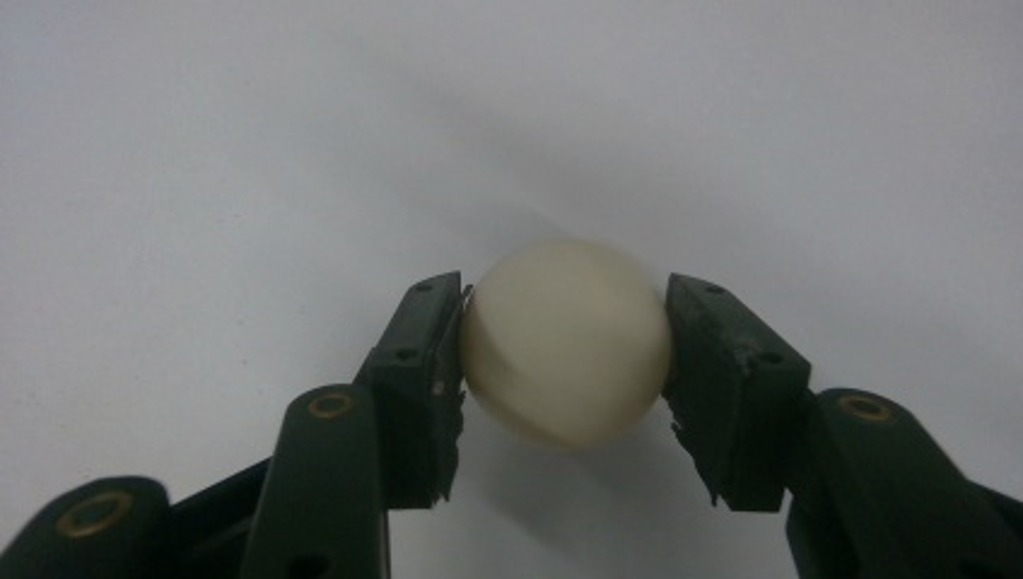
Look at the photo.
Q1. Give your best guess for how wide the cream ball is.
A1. About 36 mm.

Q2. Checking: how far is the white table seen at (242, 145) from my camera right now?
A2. About 156 mm.

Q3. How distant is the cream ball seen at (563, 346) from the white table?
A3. About 123 mm.

